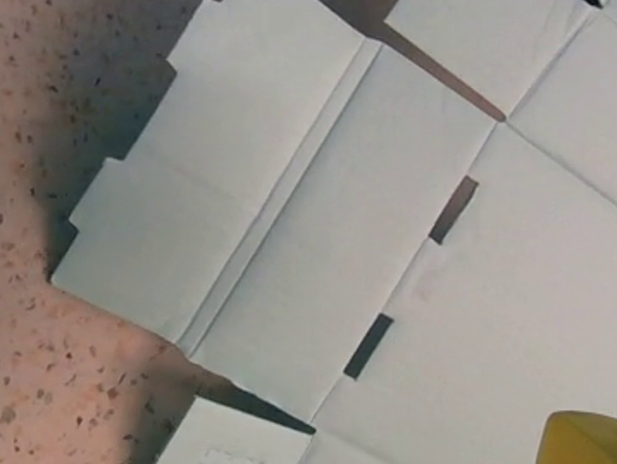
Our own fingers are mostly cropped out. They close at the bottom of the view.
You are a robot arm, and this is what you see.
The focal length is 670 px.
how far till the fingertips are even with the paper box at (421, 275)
9.0 cm
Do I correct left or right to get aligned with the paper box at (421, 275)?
right
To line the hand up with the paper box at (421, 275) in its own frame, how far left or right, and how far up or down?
4.3 cm to the right, 3.1 cm down
